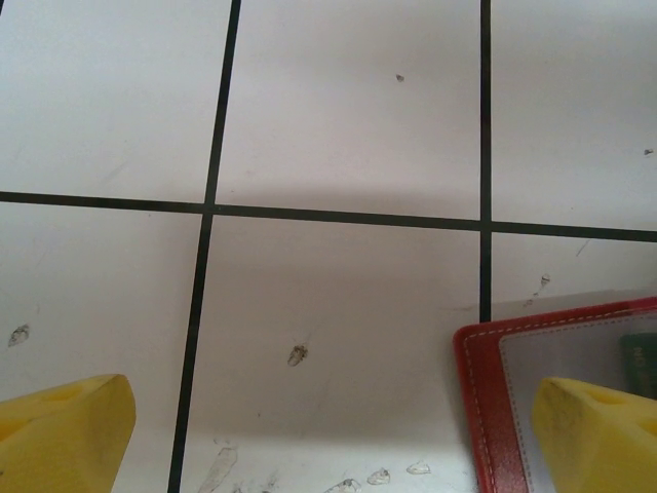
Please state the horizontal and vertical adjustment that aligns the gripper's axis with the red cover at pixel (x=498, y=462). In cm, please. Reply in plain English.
Move the gripper 5.3 centimeters right and 4.6 centimeters down.
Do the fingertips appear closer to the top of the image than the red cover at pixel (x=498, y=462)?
Yes.
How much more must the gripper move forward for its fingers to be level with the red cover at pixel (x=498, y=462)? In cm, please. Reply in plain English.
1.6 centimeters or so.
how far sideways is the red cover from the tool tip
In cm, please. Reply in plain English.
Around 5.3 centimeters right.
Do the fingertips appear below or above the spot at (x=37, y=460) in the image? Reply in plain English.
In the image, the fingertips are above the spot at (x=37, y=460).
